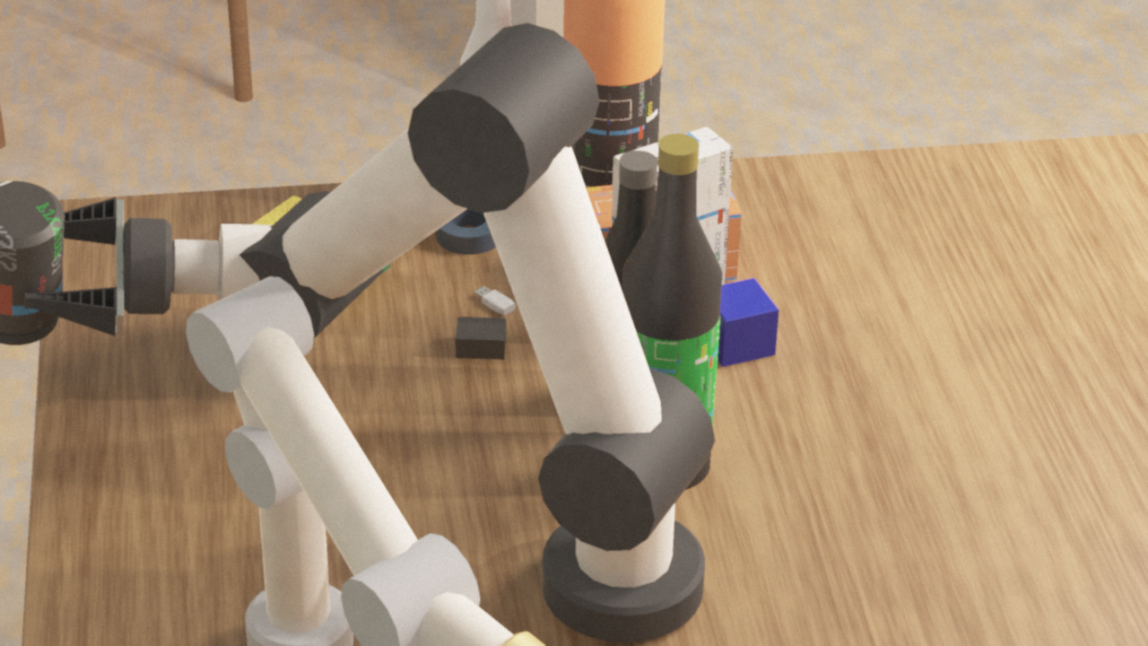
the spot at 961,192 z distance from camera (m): 2.30
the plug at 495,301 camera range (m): 2.14
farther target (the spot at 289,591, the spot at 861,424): spot at 861,424
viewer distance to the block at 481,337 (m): 2.07
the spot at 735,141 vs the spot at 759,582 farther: spot at 735,141
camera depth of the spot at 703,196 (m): 2.05
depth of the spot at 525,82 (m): 1.62
